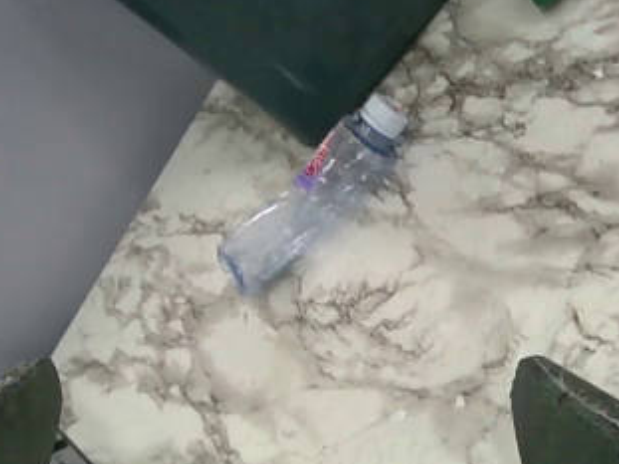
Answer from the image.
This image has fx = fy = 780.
What's the spatial distance between the spot at pixel <6, 144> and the spot at pixel <375, 158>?
A) 0.40 metres
B) 0.22 metres
A

Verify: the spot at pixel <223, 395> has smaller depth from the camera than the spot at pixel <202, 120>.
A) Yes
B) No
A

does the spot at pixel <211, 42> sit closer to the lens than the spot at pixel <40, 172> does
A) Yes
B) No
A

I want to know how far the spot at pixel <6, 144> is from the camera.
A) 1.41 metres
B) 0.77 metres
B

What distance is there between the spot at pixel <211, 42> and the spot at pixel <40, 172>?
A) 0.33 metres
B) 0.20 metres
A

